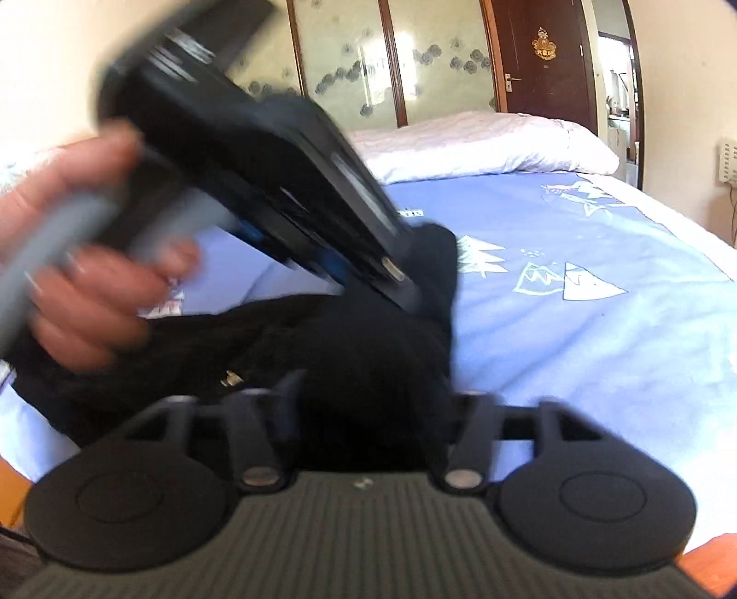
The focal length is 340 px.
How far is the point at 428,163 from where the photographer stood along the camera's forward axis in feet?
2.99

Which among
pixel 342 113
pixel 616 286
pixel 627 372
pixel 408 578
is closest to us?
pixel 408 578

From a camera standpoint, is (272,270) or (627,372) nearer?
(627,372)

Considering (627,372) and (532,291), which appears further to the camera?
(532,291)

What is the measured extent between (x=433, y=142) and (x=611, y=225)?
2.234ft

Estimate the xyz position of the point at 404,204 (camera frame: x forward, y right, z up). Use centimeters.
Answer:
(76.0, 9.7, 20.5)

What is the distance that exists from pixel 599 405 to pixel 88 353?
1.052 feet

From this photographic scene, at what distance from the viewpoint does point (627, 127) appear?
2.12 meters

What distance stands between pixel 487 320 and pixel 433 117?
85.92 inches

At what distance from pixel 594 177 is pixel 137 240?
110.7cm

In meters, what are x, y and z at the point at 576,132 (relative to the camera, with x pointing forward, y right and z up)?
(0.836, 0.669, 0.507)

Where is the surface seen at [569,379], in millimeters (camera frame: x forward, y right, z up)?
(244, 173, -70)

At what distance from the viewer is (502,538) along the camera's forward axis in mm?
40

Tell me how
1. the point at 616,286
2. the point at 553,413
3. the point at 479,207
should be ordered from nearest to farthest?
the point at 553,413 → the point at 616,286 → the point at 479,207

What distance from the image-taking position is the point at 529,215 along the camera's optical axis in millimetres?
599

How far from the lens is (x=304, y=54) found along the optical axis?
196.5 cm

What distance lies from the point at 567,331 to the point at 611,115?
314.3cm

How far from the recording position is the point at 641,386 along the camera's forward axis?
0.704 ft

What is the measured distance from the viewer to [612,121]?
2167 millimetres

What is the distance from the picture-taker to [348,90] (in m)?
2.09

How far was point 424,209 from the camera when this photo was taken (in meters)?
0.71

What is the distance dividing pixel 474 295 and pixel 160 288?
343mm

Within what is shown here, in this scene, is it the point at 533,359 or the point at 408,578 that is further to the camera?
the point at 533,359
